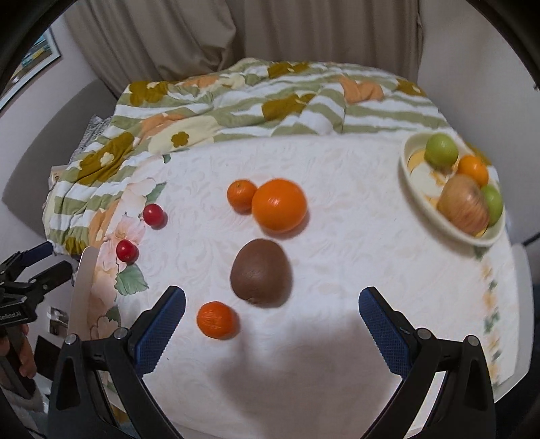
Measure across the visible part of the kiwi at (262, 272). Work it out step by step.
Real size ≈ 6.1 cm
Opposite edges: (256, 306), (268, 240)
Apparent size = √((268 − 256)² + (306 − 240)²) = 67 px
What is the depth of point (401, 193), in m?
0.23
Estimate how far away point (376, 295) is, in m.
0.09
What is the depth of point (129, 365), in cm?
4.5
